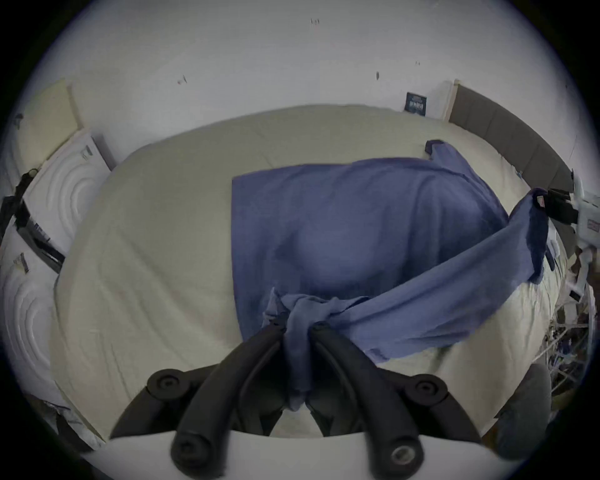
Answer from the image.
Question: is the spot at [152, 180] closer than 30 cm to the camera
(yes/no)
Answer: no

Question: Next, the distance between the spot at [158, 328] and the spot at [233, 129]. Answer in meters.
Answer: approx 0.623 m

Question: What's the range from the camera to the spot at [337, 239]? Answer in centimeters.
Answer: The depth is 21.6 cm.

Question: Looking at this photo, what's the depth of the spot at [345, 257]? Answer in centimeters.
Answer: It's roughly 20.2 cm from the lens.

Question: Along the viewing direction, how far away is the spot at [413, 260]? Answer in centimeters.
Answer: It's about 19.5 cm away.

